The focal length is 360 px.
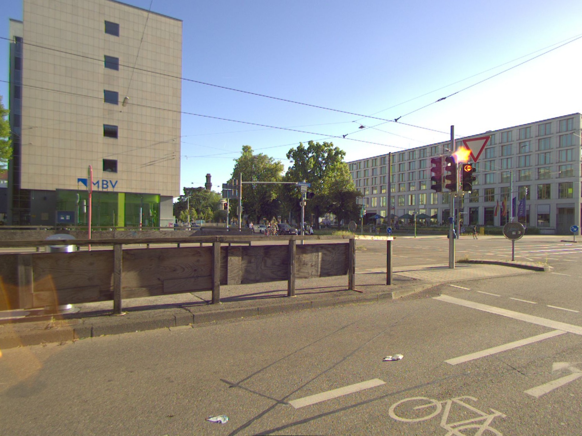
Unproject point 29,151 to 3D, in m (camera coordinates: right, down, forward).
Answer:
(-23.69, -5.82, 32.38)

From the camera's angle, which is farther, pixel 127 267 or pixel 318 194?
pixel 318 194

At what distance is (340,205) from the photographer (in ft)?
199

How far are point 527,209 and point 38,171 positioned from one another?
86376 millimetres

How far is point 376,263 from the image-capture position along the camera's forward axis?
487 inches

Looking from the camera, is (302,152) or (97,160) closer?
(97,160)

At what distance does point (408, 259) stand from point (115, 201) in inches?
1065

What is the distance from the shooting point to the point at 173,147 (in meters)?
38.9

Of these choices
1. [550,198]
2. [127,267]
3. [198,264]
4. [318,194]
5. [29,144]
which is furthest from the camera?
[550,198]

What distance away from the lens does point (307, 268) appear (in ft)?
22.2

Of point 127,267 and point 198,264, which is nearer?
point 127,267

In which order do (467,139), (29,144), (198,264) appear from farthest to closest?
(29,144) > (467,139) > (198,264)

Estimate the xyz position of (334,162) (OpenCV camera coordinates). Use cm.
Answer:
(780, -947, 6396)

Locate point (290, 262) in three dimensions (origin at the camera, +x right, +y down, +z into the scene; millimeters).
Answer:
(-5, 774, 6427)

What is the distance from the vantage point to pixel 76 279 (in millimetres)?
4766

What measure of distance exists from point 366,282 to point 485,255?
1055 centimetres

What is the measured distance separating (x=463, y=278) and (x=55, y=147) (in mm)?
36705

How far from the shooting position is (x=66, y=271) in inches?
187

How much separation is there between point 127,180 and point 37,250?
34867 mm

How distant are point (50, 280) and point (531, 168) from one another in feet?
298

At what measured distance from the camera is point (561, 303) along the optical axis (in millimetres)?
6715

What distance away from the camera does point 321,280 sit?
26.7ft

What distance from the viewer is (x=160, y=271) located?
17.6 ft
